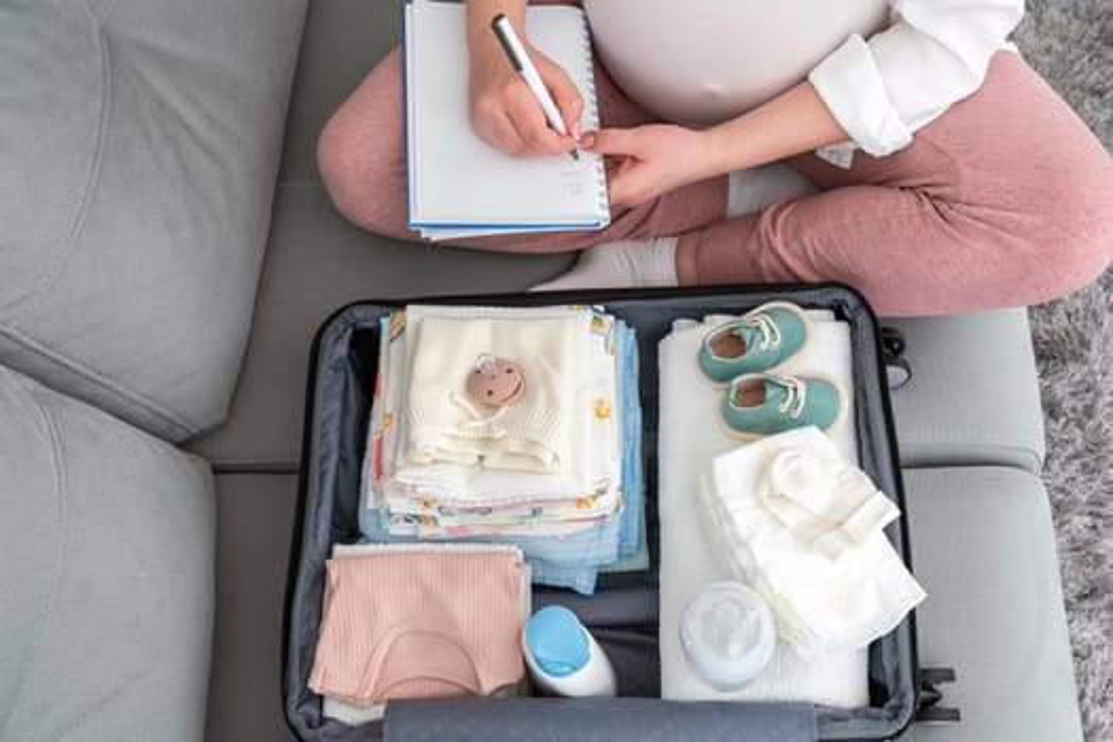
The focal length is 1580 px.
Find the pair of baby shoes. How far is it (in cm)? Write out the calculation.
Position in the image: (764, 374)
Edge pixels: (726, 323), (825, 431)
Span in the image = √((825 - 726)² + (431 - 323)²) = 147 px
Real span ≈ 11.8 cm
Distance from the camera = focal length · real span / span in the image = 1580 · 11.8 / 147 = 126.8 cm
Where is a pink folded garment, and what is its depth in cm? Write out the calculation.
Position in the image: (418, 624)
Edge pixels: (316, 645), (520, 607)
Span in the image = √((520 - 316)² + (645 - 607)²) = 208 px
Real span ≈ 16.0 cm
Distance from the camera = focal length · real span / span in the image = 1580 · 16.0 / 208 = 121.5 cm
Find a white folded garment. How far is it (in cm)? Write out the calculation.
Position in the image: (692, 545)
Edge pixels: (713, 321), (755, 698)
Span in the image = √((755 - 713)² + (698 - 321)²) = 379 px
Real span ≈ 30.2 cm
Distance from the camera = focal length · real span / span in the image = 1580 · 30.2 / 379 = 125.9 cm
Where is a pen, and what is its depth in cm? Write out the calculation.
Position in the image: (528, 73)
Edge pixels: (497, 15), (577, 157)
Span in the image = √((577 - 497)² + (157 - 15)²) = 163 px
Real span ≈ 12.1 cm
Distance from the camera = focal length · real span / span in the image = 1580 · 12.1 / 163 = 117.3 cm
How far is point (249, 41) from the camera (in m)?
1.385
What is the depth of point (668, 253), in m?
1.435
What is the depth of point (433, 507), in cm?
123.9
